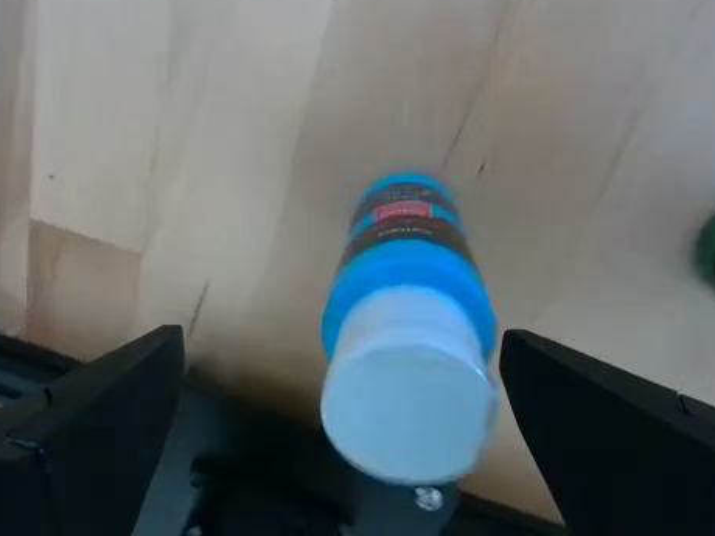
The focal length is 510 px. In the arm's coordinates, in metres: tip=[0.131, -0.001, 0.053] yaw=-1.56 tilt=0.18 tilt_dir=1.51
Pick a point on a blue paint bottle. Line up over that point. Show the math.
Blue paint bottle: at (403, 264)
Spot straight below the gripper: (340, 348)
Error right in the picture ≈ 0.012 m
Error up in the picture ≈ 0.023 m
Picture right, in the arm's axes = (cos(yaw), sin(yaw)) = (cos(-1.56), sin(-1.56)) = (0.011, -1.000)
Picture up, in the arm's axes = (-sin(yaw), cos(yaw)) = (1.000, 0.011)
Move = error right * picture right + error up * picture up = 0.012 * (0.011, -1.000) + 0.023 * (1.000, 0.011) = (0.023, -0.012) m
Goal = tip + move = (0.131, -0.001) + (0.023, -0.012) = (0.154, -0.013) m
Distance to move = sqrt(0.023^2 + (-0.012)^2) = 0.026 m
Lined up before moving (within 0.02 m)? 0.026 >= 0.02, so no
